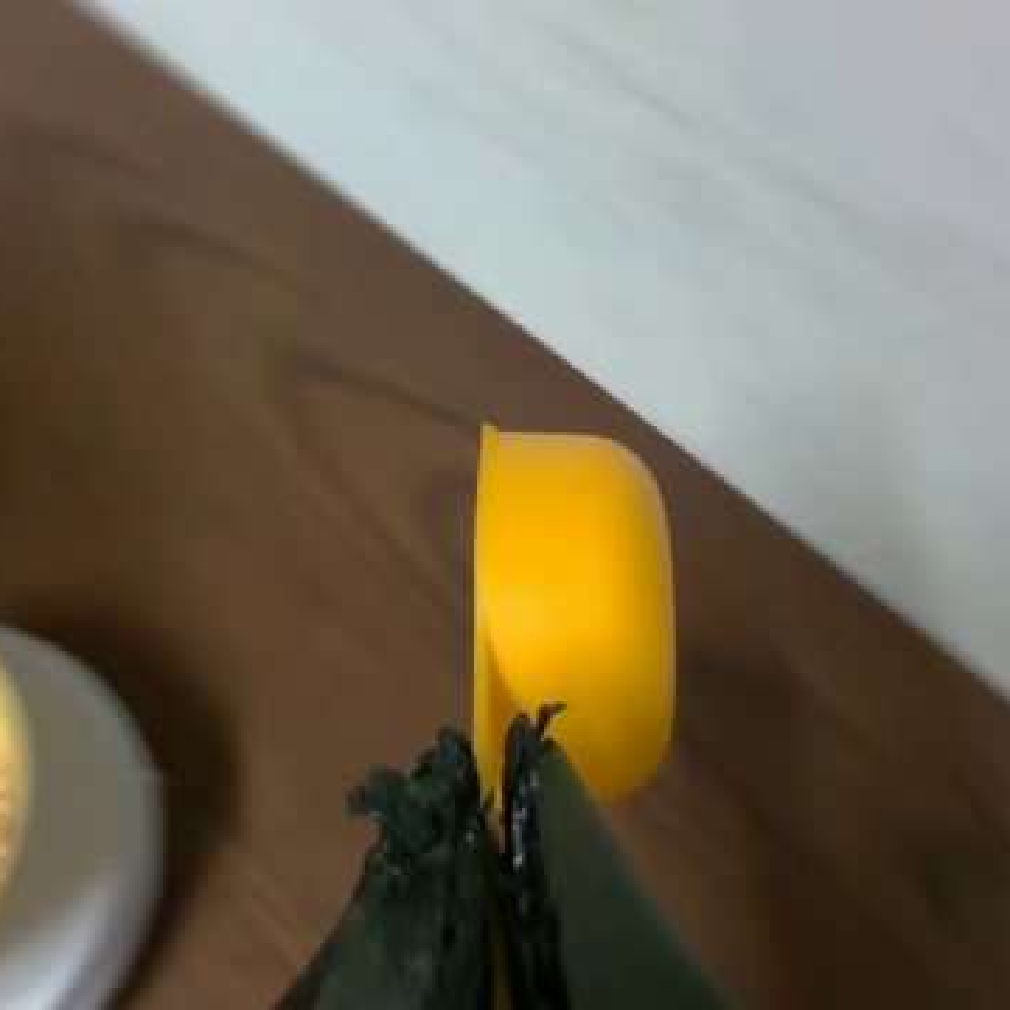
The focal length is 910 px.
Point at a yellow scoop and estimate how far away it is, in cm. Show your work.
Location: (573, 542)
Edge pixels: (474, 612), (670, 614)
Size in the image = sqrt((670 - 474)**2 + (614 - 612)**2) = 196 px
Actual size ~ 2.9 cm
Depth = focal length * actual size / size in the image = 910 * 2.9 / 196 = 13.5 cm
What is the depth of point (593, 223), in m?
0.394
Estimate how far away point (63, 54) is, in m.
0.524
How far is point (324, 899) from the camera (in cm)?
29.6
